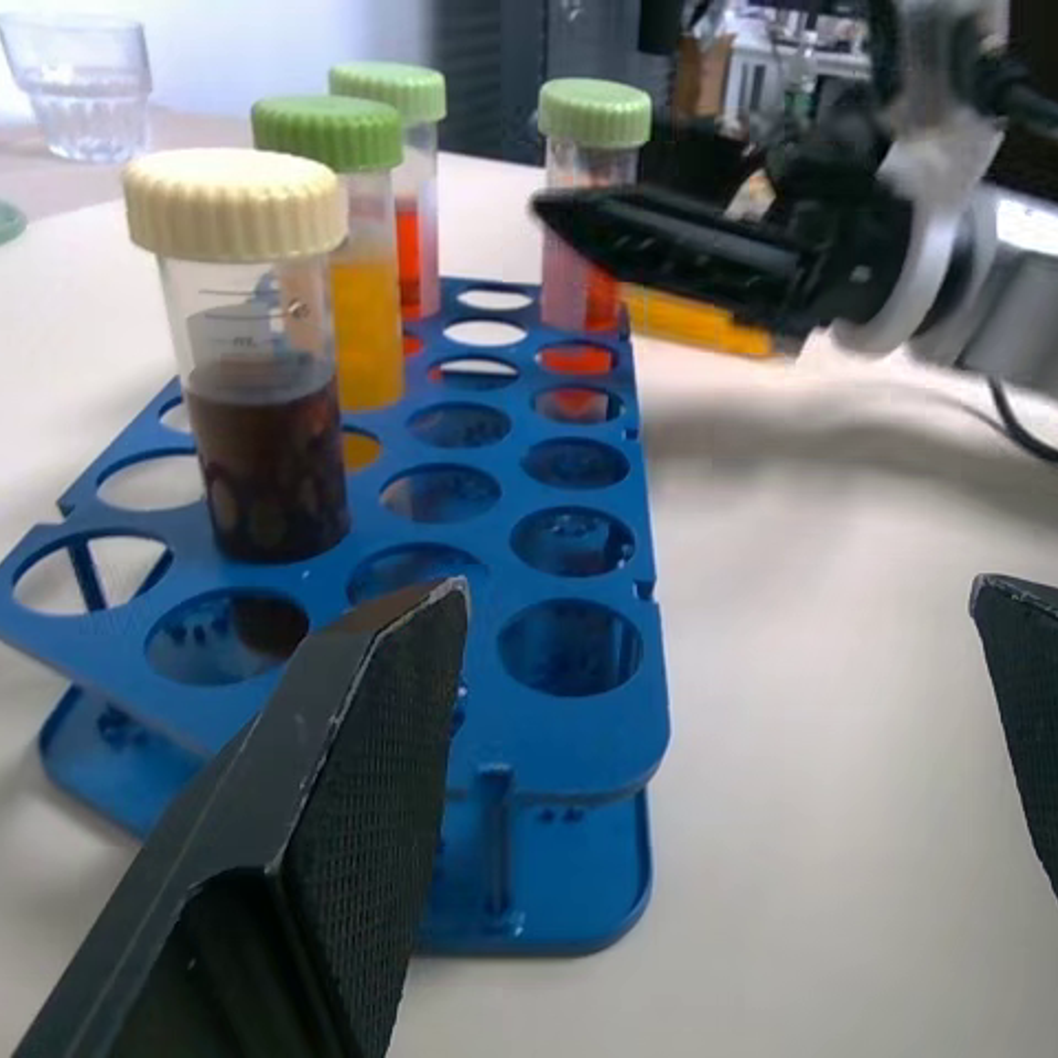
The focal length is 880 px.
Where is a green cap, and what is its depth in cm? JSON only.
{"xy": [607, 115], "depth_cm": 26.0}
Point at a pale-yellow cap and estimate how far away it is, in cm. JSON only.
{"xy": [210, 203], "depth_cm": 13.8}
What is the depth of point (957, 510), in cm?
31.2
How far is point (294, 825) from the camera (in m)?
0.06
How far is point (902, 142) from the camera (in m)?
0.26
